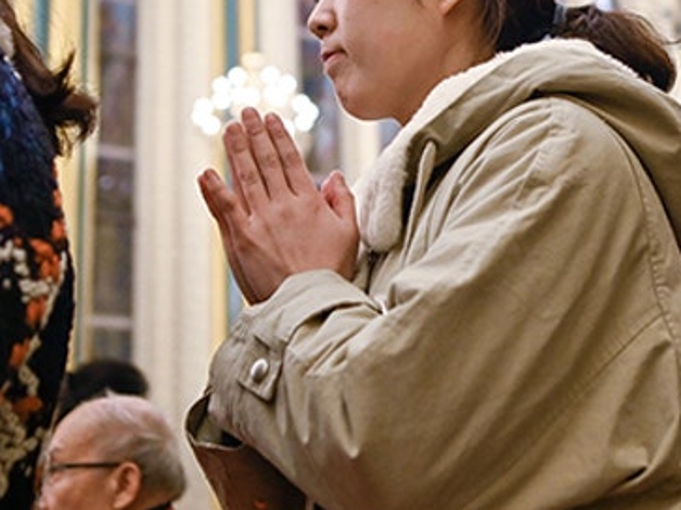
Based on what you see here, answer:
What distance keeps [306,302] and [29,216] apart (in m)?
0.33

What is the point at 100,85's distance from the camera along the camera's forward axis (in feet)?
41.9

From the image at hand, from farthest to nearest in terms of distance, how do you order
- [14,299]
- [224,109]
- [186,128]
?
[186,128] → [224,109] → [14,299]

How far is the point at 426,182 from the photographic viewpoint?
143 cm

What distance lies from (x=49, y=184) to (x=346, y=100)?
1.95 feet

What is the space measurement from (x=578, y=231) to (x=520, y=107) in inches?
6.2

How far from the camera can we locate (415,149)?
1.43 m

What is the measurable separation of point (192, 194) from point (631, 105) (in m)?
12.4

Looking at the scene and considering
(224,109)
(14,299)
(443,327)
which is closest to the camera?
(14,299)

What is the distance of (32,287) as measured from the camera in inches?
41.0

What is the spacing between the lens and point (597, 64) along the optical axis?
1.42 meters

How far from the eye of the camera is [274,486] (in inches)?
61.1

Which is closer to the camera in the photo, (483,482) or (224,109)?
(483,482)

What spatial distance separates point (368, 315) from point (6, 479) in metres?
0.34

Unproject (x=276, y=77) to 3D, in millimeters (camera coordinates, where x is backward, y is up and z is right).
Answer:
(-11003, 1325, -472)

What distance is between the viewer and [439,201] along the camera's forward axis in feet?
4.53

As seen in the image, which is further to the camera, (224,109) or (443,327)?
(224,109)

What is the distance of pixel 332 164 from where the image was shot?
14047 mm

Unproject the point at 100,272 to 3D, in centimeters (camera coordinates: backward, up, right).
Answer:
(-1310, -14, -207)

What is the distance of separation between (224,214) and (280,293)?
177 millimetres

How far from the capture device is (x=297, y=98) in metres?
11.0

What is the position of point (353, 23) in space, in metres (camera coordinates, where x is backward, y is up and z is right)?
(-1.60, 0.25, 0.01)
